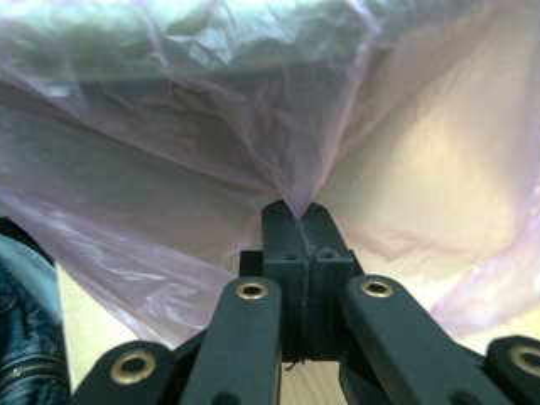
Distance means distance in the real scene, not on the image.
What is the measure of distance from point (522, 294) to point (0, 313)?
1.165ft

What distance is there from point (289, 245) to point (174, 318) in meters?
0.075

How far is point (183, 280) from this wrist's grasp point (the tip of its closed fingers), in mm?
50

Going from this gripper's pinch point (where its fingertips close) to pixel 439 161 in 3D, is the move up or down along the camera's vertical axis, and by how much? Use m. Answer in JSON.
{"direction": "up", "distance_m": 0.025}

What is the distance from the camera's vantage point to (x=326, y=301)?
0.263 ft

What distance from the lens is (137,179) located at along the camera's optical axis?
0.129m

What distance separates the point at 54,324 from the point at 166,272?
0.660 feet

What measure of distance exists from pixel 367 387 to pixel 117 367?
44 millimetres

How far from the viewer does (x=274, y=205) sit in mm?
119

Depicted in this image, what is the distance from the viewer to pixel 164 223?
12.9 centimetres

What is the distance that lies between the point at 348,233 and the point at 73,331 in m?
0.180

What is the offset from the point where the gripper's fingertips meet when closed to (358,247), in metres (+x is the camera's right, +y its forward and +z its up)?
(0.030, 0.039, -0.010)

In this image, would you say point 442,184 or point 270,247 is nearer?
point 270,247

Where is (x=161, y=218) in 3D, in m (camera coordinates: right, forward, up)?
(-0.038, 0.127, -0.006)

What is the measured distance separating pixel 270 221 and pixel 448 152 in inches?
3.63

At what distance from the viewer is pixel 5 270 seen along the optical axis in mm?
304

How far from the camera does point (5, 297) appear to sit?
0.266 metres

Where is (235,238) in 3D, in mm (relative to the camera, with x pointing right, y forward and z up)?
(-13, 136, -14)

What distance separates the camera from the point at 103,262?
0.129 meters

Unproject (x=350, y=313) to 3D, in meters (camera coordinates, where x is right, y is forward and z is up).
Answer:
(0.015, 0.070, -0.021)

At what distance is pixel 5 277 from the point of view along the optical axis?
29.3 cm

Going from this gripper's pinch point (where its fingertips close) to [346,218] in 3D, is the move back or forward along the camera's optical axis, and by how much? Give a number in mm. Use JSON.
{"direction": "forward", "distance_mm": 33}

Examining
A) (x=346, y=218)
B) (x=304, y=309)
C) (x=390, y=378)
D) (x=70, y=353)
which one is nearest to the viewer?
(x=390, y=378)

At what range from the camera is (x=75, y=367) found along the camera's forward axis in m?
0.206

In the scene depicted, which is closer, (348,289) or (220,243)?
(348,289)

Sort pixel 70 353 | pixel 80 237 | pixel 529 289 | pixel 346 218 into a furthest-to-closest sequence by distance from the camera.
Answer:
pixel 529 289 > pixel 70 353 > pixel 346 218 > pixel 80 237

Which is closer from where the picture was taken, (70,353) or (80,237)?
(80,237)
